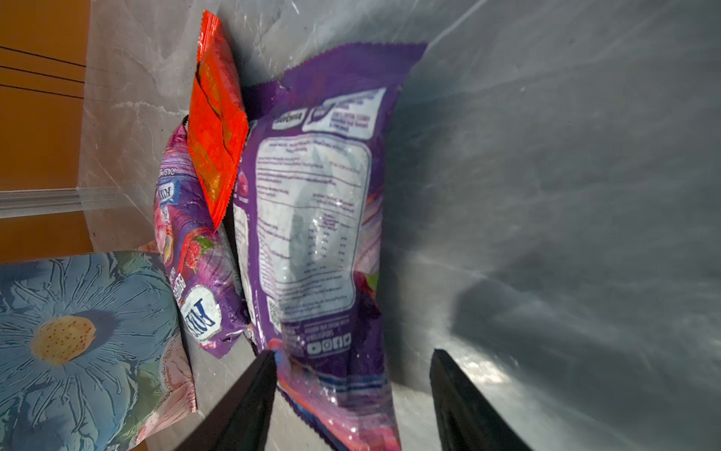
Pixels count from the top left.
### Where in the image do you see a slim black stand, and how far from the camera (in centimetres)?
not in frame

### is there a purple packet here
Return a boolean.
true

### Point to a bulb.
not in this picture

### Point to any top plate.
not found

